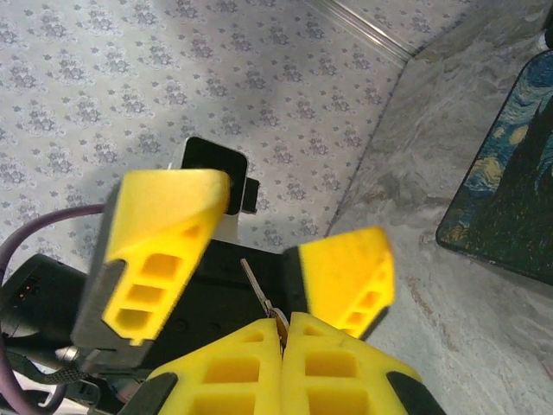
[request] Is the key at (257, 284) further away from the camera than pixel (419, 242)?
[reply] Nope.
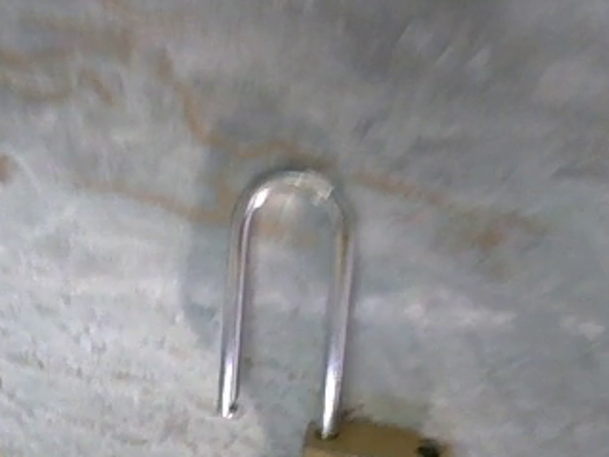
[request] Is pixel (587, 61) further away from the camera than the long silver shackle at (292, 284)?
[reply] Nope.
